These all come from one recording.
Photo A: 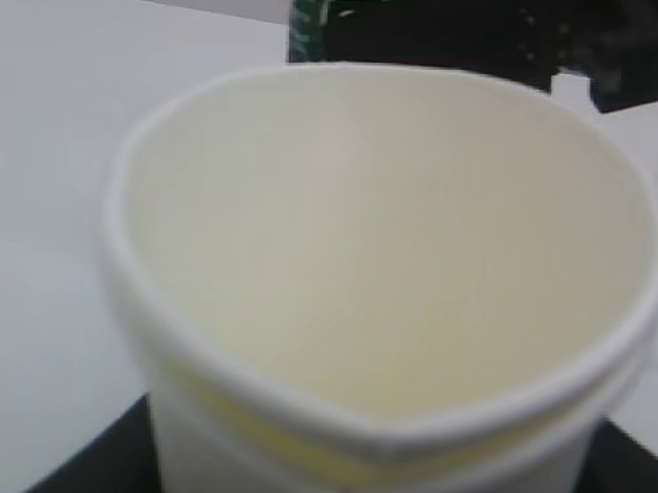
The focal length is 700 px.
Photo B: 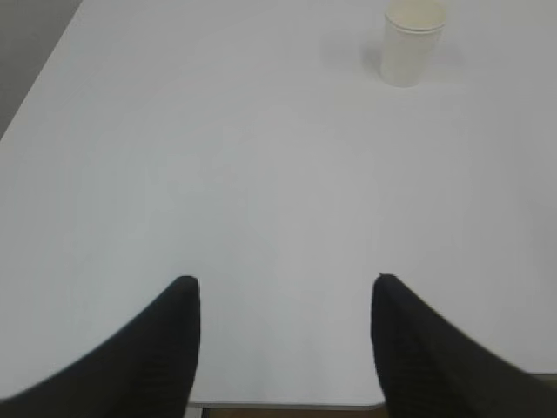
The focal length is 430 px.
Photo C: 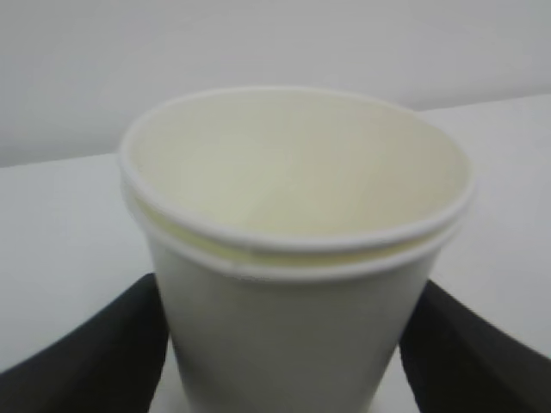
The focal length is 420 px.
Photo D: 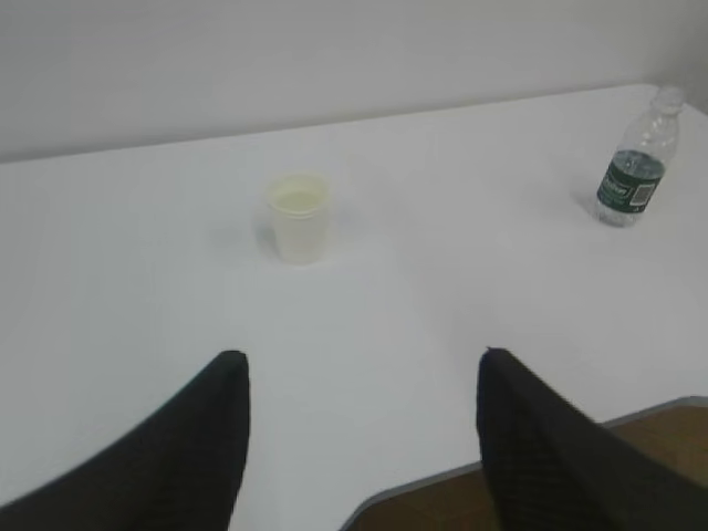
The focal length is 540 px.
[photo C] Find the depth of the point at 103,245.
About 0.19 metres
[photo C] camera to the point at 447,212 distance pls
About 0.22 metres
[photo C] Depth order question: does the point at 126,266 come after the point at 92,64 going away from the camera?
No
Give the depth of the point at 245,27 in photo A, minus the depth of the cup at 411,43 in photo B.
0.10 metres
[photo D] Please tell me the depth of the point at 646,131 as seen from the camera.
About 0.63 metres
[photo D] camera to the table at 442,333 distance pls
About 0.55 metres
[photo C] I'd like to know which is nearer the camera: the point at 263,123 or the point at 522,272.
The point at 263,123
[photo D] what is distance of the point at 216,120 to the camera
About 0.82 metres
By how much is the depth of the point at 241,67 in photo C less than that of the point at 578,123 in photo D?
0.57 metres
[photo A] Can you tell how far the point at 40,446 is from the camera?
About 0.22 metres
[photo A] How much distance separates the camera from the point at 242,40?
About 0.56 metres
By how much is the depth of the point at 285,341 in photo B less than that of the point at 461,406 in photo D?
0.14 metres
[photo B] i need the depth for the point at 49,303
About 0.37 metres
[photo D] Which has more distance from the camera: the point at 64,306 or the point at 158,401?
The point at 64,306
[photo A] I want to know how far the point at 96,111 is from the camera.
About 0.42 metres
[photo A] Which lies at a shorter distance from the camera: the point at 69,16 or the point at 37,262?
The point at 37,262
